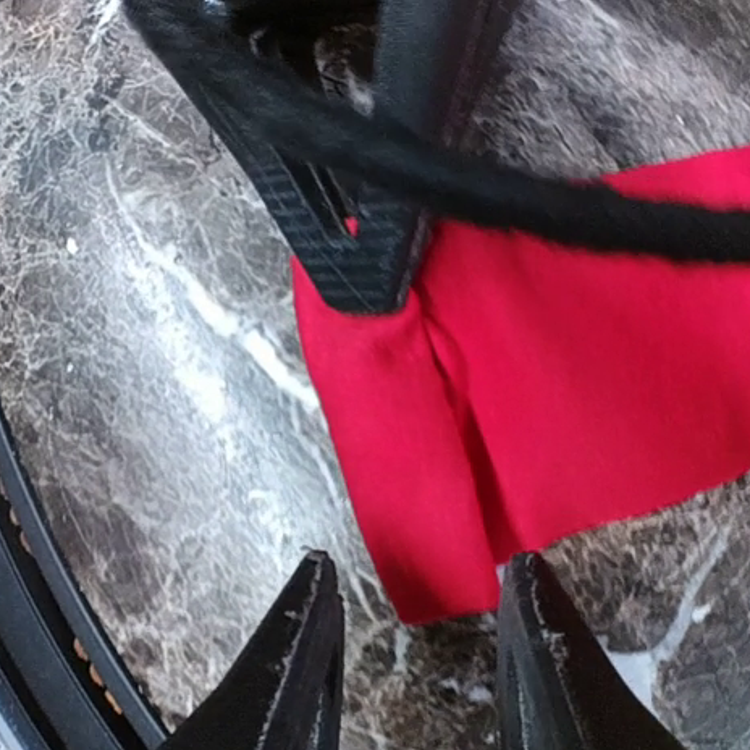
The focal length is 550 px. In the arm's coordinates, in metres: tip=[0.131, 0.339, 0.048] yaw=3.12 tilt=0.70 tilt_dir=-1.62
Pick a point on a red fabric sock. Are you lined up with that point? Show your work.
Red fabric sock: at (551, 391)
Where the gripper would land if it went straight down: (419, 545)
Error right in the image ≈ 0.029 m
Error up in the image ≈ 0.033 m
Image right, in the arm's axes = (cos(yaw), sin(yaw)) = (cos(3.12), sin(3.12)) = (-1.000, 0.022)
Image up, in the arm's axes = (-sin(yaw), cos(yaw)) = (-0.022, -1.000)
Move = error right * image right + error up * image up = 0.029 * (-1.000, 0.022) + 0.033 * (-0.022, -1.000) = (-0.030, -0.032) m
Goal = tip + move = (0.131, 0.339) + (-0.030, -0.032) = (0.101, 0.307) m
Distance to move = sqrt((-0.030)^2 + (-0.032)^2) = 0.044 m
Lined up (within 0.02 m)? 0.044 >= 0.02, so no
